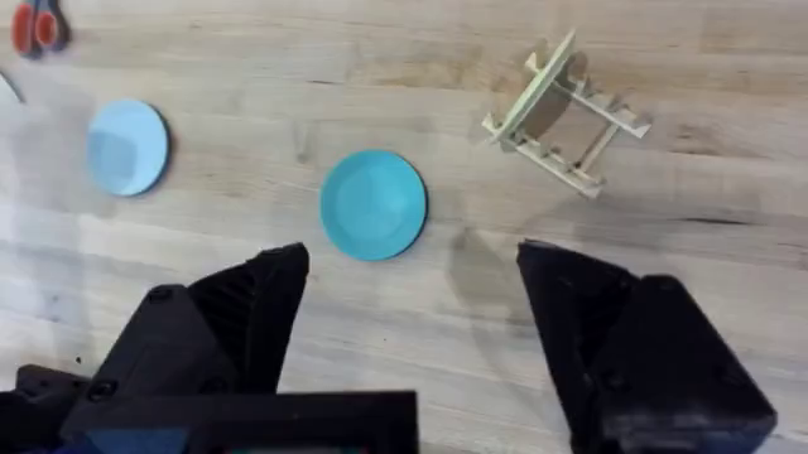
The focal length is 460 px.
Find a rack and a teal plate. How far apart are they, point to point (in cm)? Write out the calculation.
Rack: at (566, 120), depth ≈ 44.0 cm
Teal plate: at (373, 206), depth ≈ 48.0 cm
Difference across the image ≈ 20.4 cm
Depth difference = 48.0 - 44.0 = 4.0 cm
Total distance = √(difference across the image² + depth difference²) = √(20.4² + 4.0²) = 20.8 cm
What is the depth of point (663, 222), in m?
0.420
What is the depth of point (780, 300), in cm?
39.8
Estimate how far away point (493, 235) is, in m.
0.456
